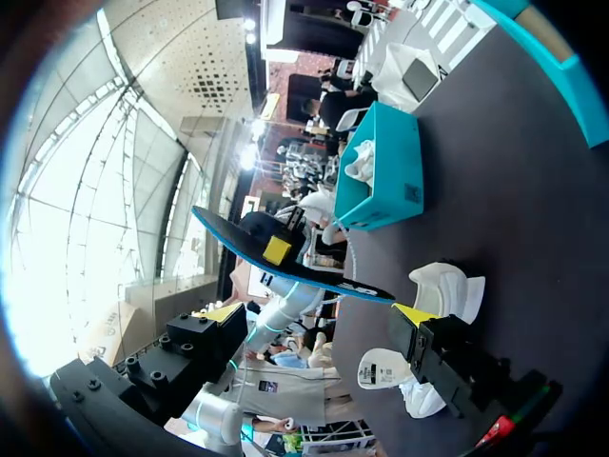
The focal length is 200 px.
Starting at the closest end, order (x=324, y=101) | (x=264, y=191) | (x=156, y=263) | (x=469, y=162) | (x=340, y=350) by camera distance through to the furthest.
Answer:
1. (x=469, y=162)
2. (x=340, y=350)
3. (x=324, y=101)
4. (x=156, y=263)
5. (x=264, y=191)

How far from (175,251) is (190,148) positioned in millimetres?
3278

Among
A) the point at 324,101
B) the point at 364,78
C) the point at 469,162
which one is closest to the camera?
the point at 469,162

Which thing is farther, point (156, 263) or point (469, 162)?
point (156, 263)

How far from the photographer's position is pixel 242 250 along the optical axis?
18.9 centimetres

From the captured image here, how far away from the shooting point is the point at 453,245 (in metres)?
0.32

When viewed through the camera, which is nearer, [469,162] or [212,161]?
[469,162]

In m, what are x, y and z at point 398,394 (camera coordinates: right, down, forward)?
(0.193, 0.386, 0.339)

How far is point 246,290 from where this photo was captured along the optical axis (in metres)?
6.09

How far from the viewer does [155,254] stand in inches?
165.07

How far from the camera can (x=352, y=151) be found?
71.5 cm

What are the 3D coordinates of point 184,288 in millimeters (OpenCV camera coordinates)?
(-4282, 1712, 5197)

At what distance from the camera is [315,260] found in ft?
9.13

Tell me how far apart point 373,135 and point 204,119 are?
6.30 metres

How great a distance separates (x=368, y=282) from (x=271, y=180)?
653.6 cm

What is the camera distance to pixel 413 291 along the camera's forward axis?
0.42 meters

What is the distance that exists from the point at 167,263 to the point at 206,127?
4.23 m

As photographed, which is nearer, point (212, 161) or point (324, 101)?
point (324, 101)

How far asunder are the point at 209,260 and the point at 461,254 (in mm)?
7488

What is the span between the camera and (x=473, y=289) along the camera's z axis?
0.23 metres

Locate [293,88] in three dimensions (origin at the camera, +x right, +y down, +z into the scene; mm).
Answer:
(-753, -4449, 4890)

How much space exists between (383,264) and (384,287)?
0.239 ft

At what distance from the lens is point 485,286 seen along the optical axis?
224 millimetres
